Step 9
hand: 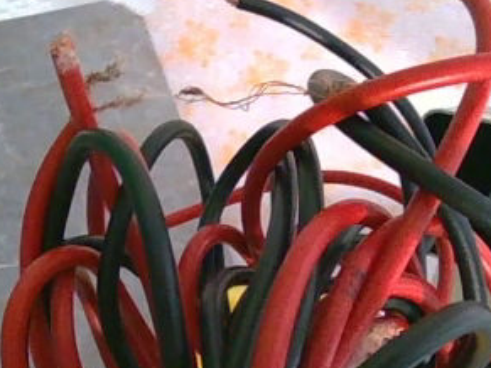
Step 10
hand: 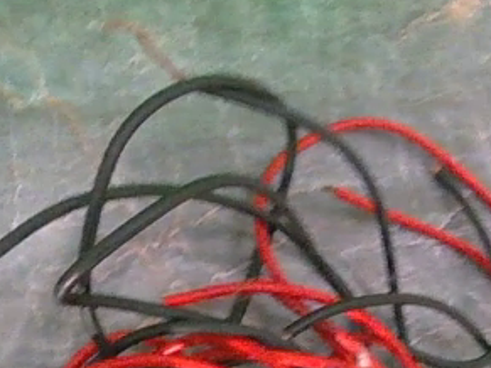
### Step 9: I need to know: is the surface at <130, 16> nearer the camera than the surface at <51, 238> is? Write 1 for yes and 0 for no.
0

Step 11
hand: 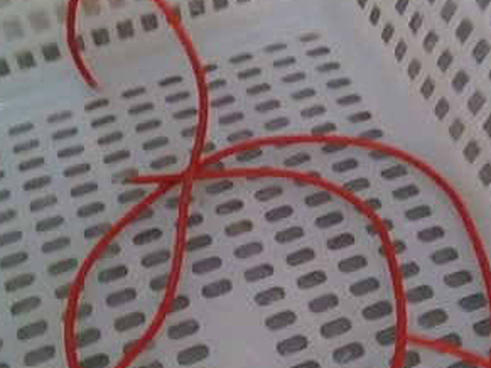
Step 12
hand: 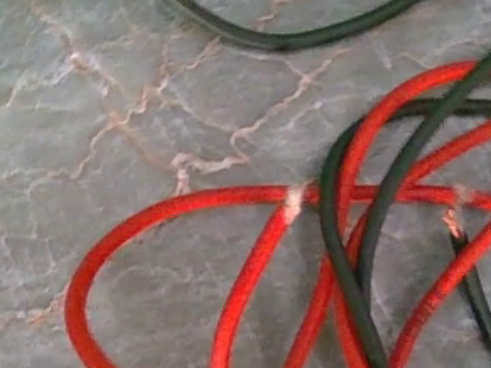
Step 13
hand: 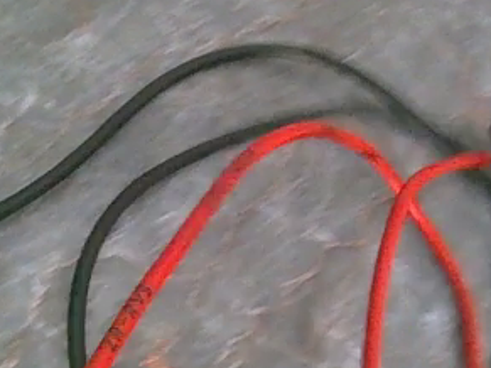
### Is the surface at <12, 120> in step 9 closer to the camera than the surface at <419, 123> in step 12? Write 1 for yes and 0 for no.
0

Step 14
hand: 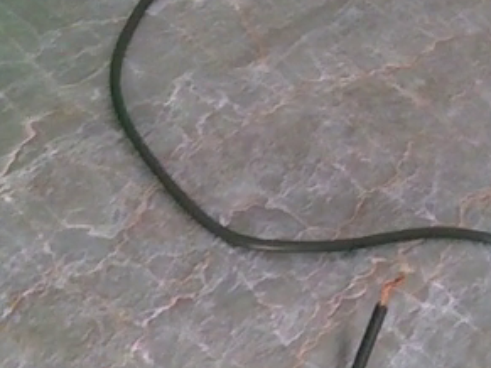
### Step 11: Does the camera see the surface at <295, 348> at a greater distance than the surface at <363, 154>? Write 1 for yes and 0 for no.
0

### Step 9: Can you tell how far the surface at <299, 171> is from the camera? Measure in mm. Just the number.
90

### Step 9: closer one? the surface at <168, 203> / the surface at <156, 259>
surface at <156, 259>

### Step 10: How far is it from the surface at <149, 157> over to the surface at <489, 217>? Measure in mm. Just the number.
118

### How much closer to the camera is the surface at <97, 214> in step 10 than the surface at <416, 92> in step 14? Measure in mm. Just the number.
53

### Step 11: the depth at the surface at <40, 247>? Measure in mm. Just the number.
236

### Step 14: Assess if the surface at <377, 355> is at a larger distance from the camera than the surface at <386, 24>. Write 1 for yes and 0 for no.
0

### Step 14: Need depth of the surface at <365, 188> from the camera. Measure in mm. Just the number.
199

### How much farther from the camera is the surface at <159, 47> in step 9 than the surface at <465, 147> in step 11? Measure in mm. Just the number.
568

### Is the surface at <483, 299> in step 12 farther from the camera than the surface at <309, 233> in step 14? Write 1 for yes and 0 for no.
0

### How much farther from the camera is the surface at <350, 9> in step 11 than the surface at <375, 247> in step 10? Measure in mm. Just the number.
79

